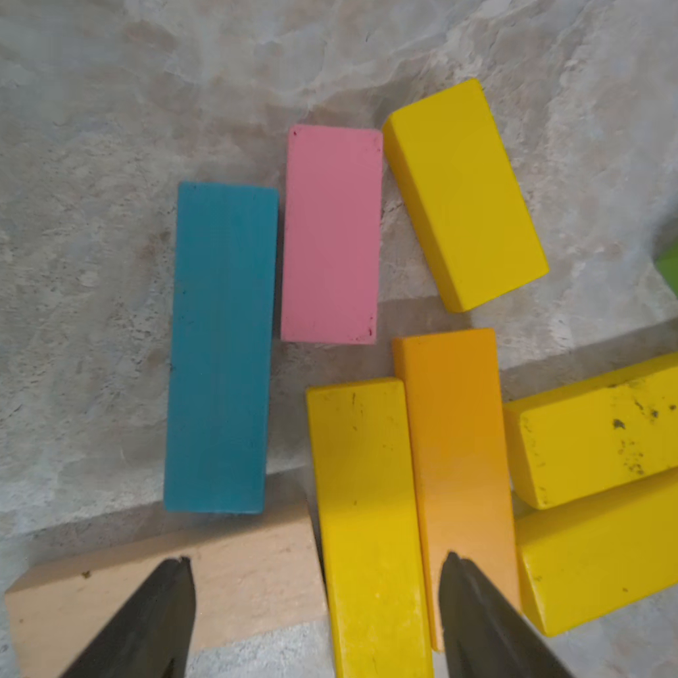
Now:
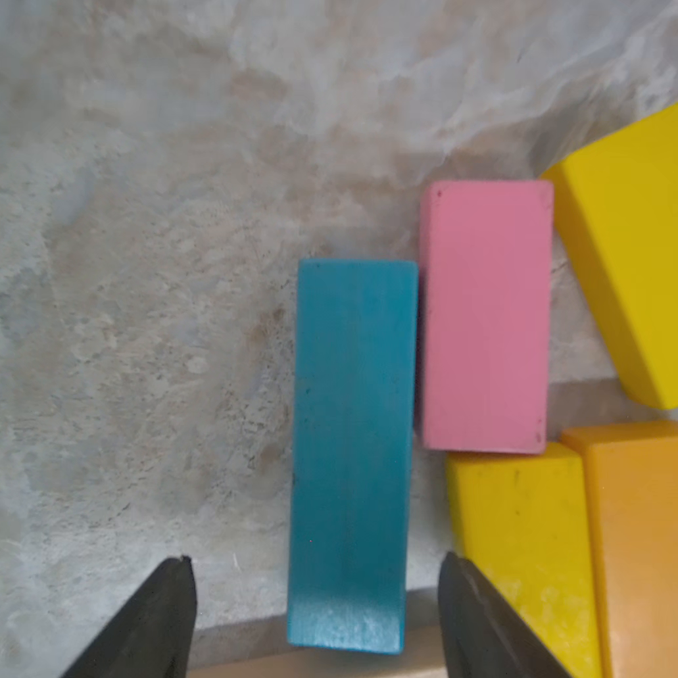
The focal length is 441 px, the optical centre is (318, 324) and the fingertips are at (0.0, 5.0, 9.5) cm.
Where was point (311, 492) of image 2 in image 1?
[186, 379]
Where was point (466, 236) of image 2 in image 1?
[317, 170]
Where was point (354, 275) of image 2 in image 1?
[225, 197]
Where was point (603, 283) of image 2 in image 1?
[422, 214]
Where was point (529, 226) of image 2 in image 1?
[363, 164]
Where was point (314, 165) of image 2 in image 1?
[198, 109]
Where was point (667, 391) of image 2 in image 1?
[464, 296]
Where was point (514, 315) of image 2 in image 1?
[353, 235]
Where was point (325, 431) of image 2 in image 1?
[198, 327]
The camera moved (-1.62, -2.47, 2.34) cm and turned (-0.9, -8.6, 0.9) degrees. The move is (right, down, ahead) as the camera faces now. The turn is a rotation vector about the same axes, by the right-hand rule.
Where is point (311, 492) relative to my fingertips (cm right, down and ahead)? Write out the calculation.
In image 1: (186, 379)
Lens distortion: small
With the camera's turn undone = (186, 379) rotated by (0.9, 8.6, -0.9) degrees = (256, 372)
Disparity in y = 372 - 492 = -120 px
Pixels from centre = 372 - 324 = 48 px
Depth = (focal length * move down - pixels from centre * move ahead) / disparity = (441 * (-2.47) - 48 * 2.34) / (-120) = (-1089.27 - 112.32) / (-120) = -1201.59 / (-120) = 10.0 cm
Right of the camera ~ -0.1 cm
Down from the camera ~ 3.5 cm
From the fingertips = (right, down, depth) - fingertips = (-0.1, 3.5, 10.0) - (0.0, 5.0, 9.5) = (-0.1, -1.5, 0.5) cm
Between the fingers? maybe
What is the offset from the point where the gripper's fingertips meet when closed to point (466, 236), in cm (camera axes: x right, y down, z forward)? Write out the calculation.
In image 1: (317, 170)
Lens distortion: small
With the camera's turn undone = (317, 170) rotated by (0.9, 8.6, -0.9) degrees = (381, 160)
Disparity in x = 381 - 466 = -85 px
Pixels from centre = 381 - 318 = 63 px
Depth = (focal length * move right - pixels from centre * move ahead) / disparity = (441 * (-1.62) - 63 * 2.34) / (-85) = (-714.42 - 147.42) / (-85) = -861.84 / (-85) = 10.1 cm
Right of the camera = (x - centre x) * depth / focal length = (466 - 318) * 10.1 / 441 = 3.4 cm
Down from the camera = (y - centre y) * depth / focal length = (236 - 324) * 10.1 / 441 = -2.0 cm
From the fingertips = (right, down, depth) - fingertips = (3.4, -2.0, 10.1) - (0.0, 5.0, 9.5) = (3.4, -7.0, 0.6) cm
Between the fingers? no
